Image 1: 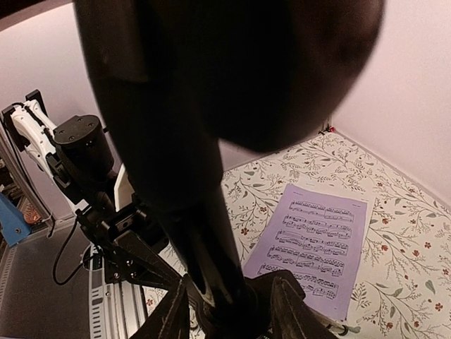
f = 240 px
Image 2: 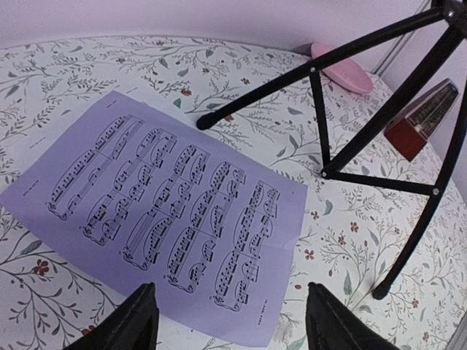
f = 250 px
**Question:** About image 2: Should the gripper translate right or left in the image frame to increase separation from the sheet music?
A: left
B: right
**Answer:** B

